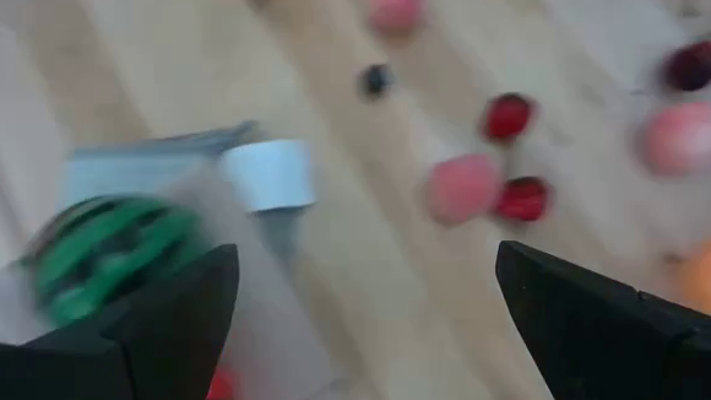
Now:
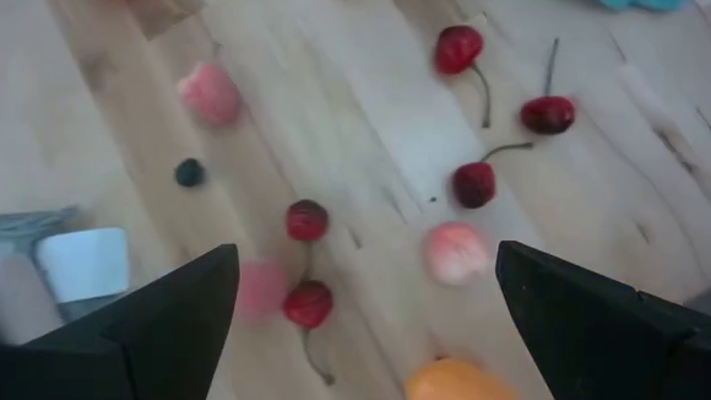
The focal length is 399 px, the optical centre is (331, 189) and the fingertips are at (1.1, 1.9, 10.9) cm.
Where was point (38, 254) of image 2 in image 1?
[222, 165]
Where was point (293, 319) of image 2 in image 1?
[506, 215]
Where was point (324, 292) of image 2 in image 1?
[542, 184]
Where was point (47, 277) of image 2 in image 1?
[235, 187]
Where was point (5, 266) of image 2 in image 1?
[202, 169]
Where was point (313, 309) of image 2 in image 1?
[531, 203]
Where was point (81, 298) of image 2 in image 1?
[270, 208]
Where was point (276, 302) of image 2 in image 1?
[481, 202]
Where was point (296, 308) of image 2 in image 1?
[510, 204]
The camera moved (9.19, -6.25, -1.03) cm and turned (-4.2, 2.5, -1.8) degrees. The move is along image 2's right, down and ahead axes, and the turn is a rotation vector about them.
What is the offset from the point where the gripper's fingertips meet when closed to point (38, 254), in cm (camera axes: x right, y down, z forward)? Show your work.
Same point in image 1: (222, 165)
Lens distortion: small
Without the rotation = (222, 165) rotated by (4.2, -2.5, 1.8) degrees = (203, 131)
Disparity in x = 203 − 38 = 165 px
Pixels from centre = 203 − 331 = -128 px
Depth = (focal length × move right − pixels from centre × move ahead) / disparity = (399 × 9.19 − (-128) × (-1.03)) / 165 = (3666.81 − 131.84) / 165 = 3534.97 / 165 = 21.4 cm
Right of the camera ≈ -15.9 cm
Down from the camera ≈ 3.5 cm
Offset = (right, down, depth) − fingertips = (-15.9, 3.5, 21.4) − (1.1, 1.9, 10.9) = (-17.0, 1.6, 10.5) cm
Between the fingers? no
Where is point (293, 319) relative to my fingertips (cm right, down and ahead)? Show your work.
Same point in image 1: (506, 215)
Lens distortion: small
Without the rotation = (506, 215) rotated by (4.2, -2.5, 1.8) degrees = (485, 191)
Disparity in x = 485 − 293 = 192 px
Pixels from centre = 485 − 331 = 154 px
Depth = (focal length × move right − pixels from centre × move ahead) / disparity = (399 × 9.19 − 154 × (-1.03)) / 192 = (3666.81 − (-158.62)) / 192 = 3825.43 / 192 = 19.9 cm
Right of the camera = (x − centre x) × depth / focal length = (293 − 331) × 19.9 / 399 = -1.9 cm
Down from the camera = (y − centre y) × depth / focal length = (319 − 189) × 19.9 / 399 = 6.5 cm
Offset = (right, down, depth) − fingertips = (-1.9, 6.5, 19.9) − (1.1, 1.9, 10.9) = (-3.0, 4.6, 9.0) cm
Between the fingers? no
